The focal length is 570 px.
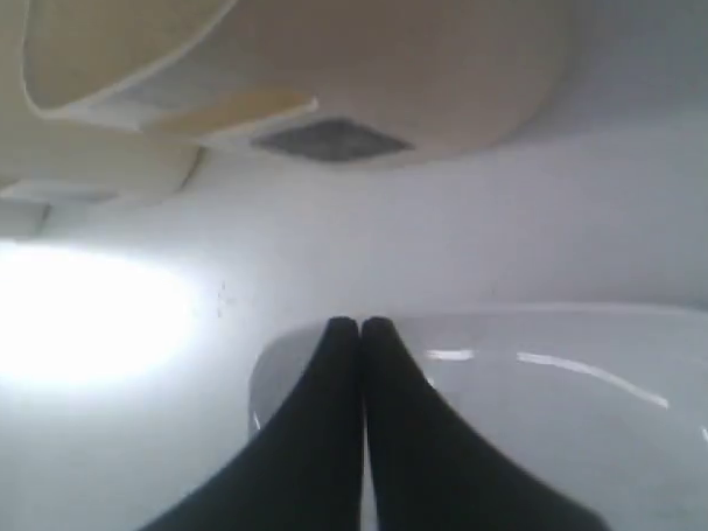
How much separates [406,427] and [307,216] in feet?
0.783

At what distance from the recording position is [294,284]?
30.9cm

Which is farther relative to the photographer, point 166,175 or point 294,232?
point 166,175

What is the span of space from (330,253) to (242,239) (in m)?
0.075

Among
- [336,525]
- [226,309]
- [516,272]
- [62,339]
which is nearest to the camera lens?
[336,525]

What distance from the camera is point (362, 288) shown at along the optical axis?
278 mm

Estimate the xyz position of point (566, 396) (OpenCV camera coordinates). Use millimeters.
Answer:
(75, 46, 209)

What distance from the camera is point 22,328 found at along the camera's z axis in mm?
522

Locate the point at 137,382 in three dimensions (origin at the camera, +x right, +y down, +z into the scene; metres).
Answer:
(-0.143, 0.077, 0.384)

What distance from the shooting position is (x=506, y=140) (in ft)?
0.801

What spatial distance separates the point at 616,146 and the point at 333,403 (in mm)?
170

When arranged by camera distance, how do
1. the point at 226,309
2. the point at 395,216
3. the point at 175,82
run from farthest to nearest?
the point at 226,309, the point at 395,216, the point at 175,82

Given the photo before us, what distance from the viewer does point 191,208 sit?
1.278 feet

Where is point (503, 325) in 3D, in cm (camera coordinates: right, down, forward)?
(5.9, 2.3, 22.9)

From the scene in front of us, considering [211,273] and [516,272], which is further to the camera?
[211,273]

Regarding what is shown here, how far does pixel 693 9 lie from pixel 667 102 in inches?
1.41

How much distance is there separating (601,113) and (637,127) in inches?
0.60

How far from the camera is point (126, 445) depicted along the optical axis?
377 mm

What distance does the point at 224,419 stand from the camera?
12.70 inches

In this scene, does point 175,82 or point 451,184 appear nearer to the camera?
point 175,82

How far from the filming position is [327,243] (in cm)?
30.0

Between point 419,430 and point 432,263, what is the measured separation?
17.7 centimetres

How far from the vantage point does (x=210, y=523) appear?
2.55 inches
